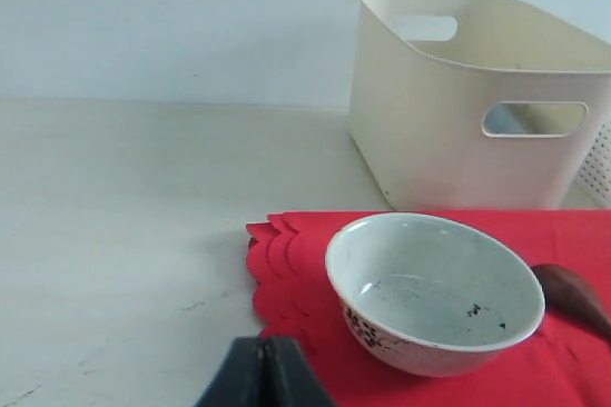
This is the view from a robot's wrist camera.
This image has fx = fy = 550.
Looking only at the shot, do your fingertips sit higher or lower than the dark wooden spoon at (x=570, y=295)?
Lower
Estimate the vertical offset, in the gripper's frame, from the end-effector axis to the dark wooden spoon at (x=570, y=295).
Down 93 millimetres
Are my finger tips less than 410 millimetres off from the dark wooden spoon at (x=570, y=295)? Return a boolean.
True
